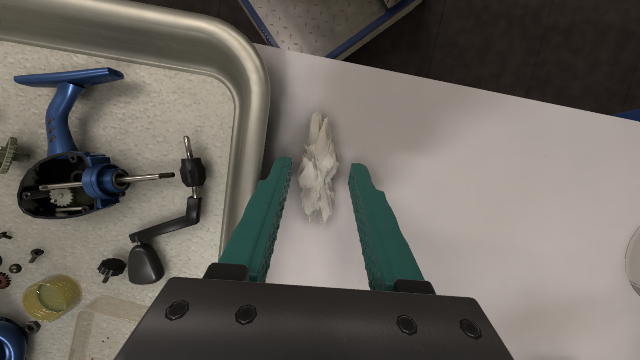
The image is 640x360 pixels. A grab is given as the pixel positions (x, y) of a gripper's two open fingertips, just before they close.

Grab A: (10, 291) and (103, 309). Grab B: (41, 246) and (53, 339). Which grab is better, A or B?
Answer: B

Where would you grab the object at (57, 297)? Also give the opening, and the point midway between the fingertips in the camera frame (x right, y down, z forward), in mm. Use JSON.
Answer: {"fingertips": [[44, 246], [72, 339]], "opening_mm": 76, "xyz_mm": [-196, 85, 175]}

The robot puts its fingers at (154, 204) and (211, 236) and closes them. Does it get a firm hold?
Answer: Yes

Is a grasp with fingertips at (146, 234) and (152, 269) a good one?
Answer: No

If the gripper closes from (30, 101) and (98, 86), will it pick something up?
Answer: No

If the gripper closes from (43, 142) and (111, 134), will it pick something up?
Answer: Yes

